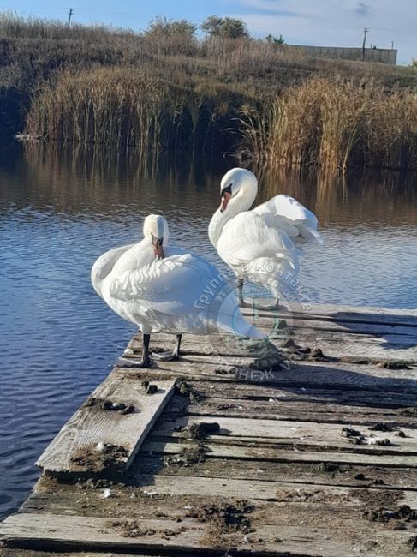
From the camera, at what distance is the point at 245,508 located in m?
3.80

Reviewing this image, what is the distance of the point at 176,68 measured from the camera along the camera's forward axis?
38.6m

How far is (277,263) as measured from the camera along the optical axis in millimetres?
7277

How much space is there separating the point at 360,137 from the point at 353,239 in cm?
1132

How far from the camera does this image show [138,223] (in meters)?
14.8

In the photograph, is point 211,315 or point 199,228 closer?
point 211,315

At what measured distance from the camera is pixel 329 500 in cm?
394

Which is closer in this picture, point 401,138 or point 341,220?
point 341,220

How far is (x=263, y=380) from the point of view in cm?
573

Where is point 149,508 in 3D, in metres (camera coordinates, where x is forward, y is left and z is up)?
(3.77, 0.25, -0.97)

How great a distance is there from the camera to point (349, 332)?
725cm

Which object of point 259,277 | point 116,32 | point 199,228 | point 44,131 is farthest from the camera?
point 116,32

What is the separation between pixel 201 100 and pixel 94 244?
2059 centimetres

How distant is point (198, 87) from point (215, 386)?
95.6 feet

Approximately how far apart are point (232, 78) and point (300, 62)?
720cm

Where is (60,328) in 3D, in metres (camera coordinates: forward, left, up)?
(8.24, 1.37, -0.46)

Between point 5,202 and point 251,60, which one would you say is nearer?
point 5,202

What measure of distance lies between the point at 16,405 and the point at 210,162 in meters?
22.5

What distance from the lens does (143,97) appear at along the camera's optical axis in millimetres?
28797

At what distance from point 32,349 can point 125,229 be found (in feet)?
22.2

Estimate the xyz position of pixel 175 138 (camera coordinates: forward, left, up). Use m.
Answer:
(30.59, 1.11, 4.80)

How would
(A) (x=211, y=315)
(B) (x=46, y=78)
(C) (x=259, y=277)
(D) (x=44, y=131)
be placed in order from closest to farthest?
(A) (x=211, y=315) → (C) (x=259, y=277) → (D) (x=44, y=131) → (B) (x=46, y=78)

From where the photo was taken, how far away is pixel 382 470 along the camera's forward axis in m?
4.33
